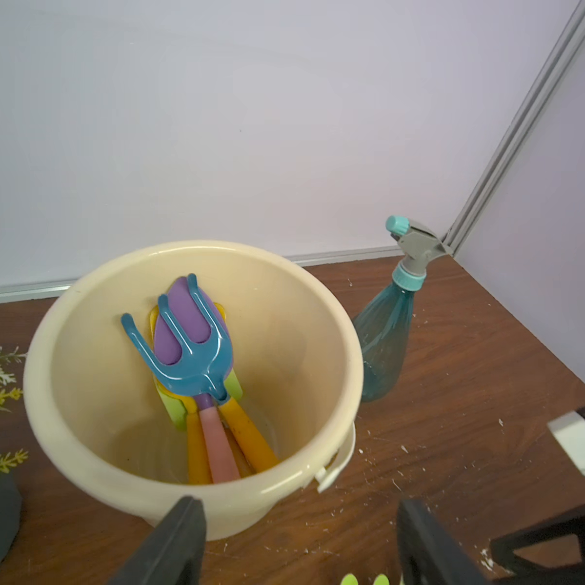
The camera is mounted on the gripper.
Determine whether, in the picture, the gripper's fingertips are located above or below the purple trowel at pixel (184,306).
below

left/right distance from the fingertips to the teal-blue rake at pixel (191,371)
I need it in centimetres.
left: 9.1 cm

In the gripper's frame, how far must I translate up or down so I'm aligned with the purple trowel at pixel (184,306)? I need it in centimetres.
down: 3.9 cm

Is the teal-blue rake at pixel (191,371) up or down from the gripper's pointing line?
down

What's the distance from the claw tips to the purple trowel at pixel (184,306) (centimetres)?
approximately 22.8 cm

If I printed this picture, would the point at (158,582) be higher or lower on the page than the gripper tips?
lower

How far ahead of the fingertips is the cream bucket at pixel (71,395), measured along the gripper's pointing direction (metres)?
approximately 0.096 m

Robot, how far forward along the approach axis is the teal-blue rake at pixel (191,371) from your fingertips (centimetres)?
approximately 17.3 cm

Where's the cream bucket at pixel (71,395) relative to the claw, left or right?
left

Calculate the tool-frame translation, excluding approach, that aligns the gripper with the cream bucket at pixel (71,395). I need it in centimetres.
left: 13.7 cm / down: 4.4 cm

